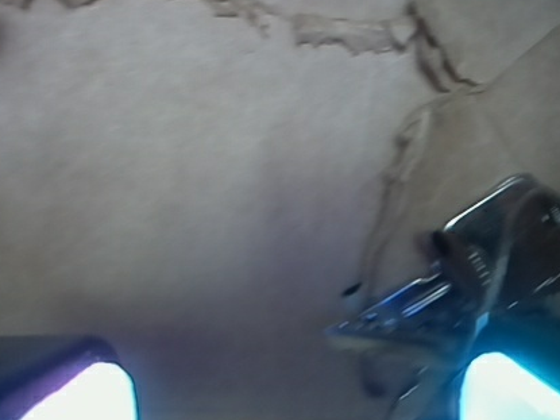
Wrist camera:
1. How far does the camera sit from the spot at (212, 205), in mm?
It's 94 millimeters away.
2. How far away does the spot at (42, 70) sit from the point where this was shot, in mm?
The depth is 86 millimeters.
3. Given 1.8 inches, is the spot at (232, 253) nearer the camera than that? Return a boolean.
False
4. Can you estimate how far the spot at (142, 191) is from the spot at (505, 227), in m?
About 0.078 meters, straight-line.
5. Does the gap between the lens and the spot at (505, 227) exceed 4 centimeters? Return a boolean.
True
